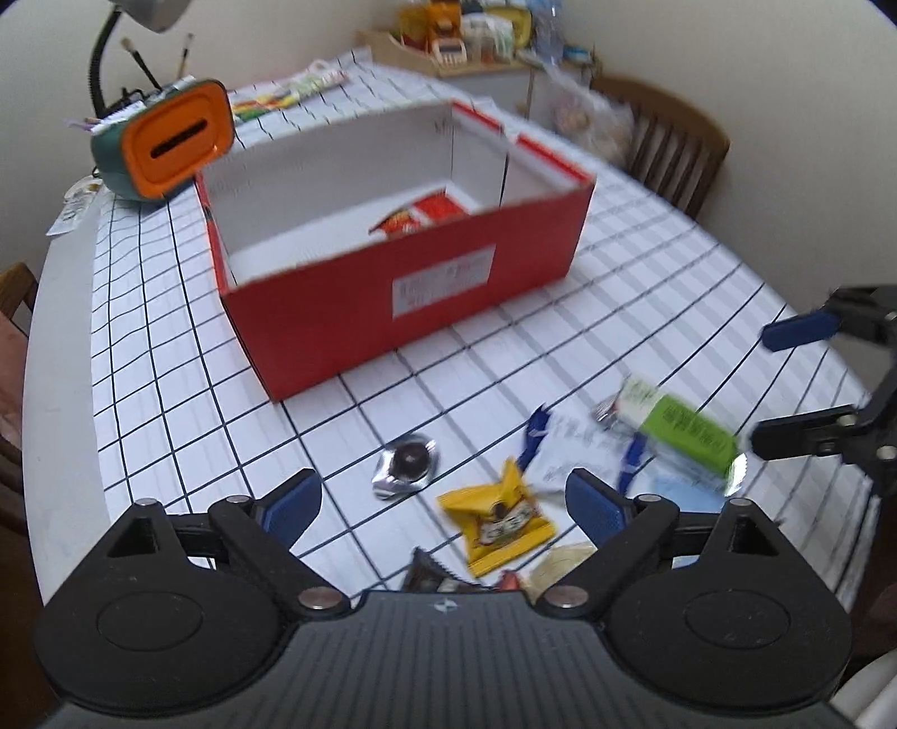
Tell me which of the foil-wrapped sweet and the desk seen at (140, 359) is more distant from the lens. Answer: desk
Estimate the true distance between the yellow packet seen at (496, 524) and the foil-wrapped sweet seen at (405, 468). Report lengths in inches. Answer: 2.7
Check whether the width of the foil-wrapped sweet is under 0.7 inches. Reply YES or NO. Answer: NO
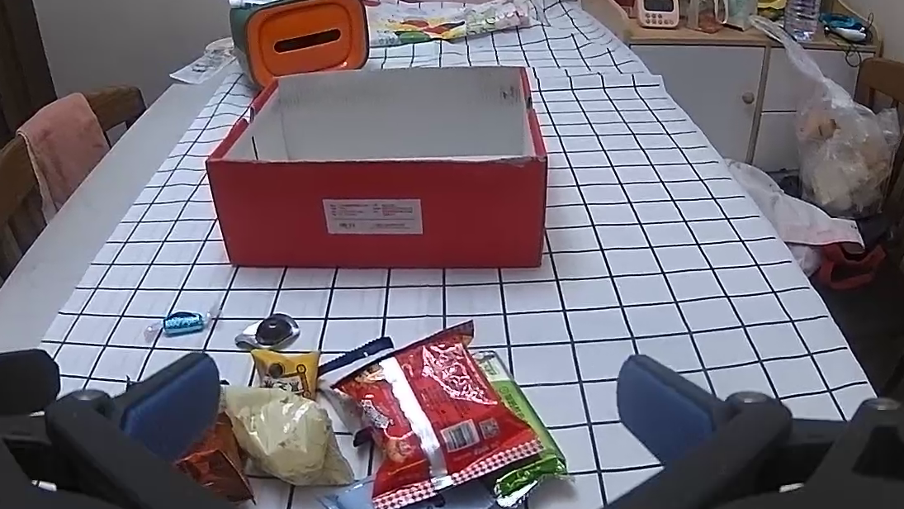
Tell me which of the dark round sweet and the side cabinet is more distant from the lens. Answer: side cabinet
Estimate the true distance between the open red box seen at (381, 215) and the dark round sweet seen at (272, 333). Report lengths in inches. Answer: 5.2
